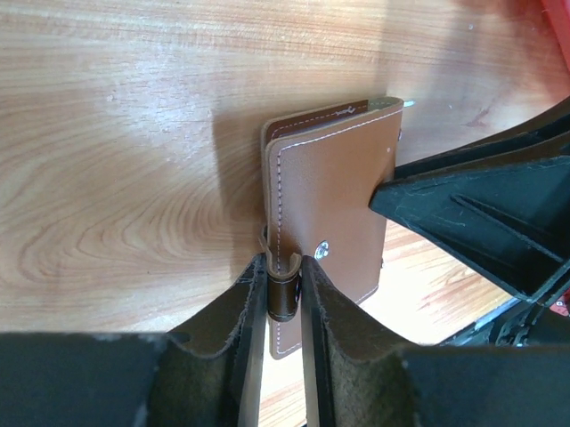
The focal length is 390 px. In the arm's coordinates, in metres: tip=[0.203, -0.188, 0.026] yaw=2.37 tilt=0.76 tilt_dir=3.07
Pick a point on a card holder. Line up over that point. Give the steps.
Card holder: at (331, 197)
Going straight down, the gripper lands at: (267, 250)
Error right in the picture: about 0.024 m
Error up in the picture: about 0.021 m
Picture right, in the arm's axes = (cos(yaw), sin(yaw)) = (cos(2.37), sin(2.37)) = (-0.717, 0.697)
Picture up, in the arm's axes = (-sin(yaw), cos(yaw)) = (-0.697, -0.717)
Move = error right * picture right + error up * picture up = 0.024 * (-0.717, 0.697) + 0.021 * (-0.697, -0.717) = (-0.032, 0.002) m
New position = tip + move = (0.203, -0.188) + (-0.032, 0.002) = (0.171, -0.186) m
Distance to move = sqrt((-0.032)^2 + 0.002^2) = 0.032 m
Lined up to begin with (within 0.02 m)? 0.032 >= 0.02, so no
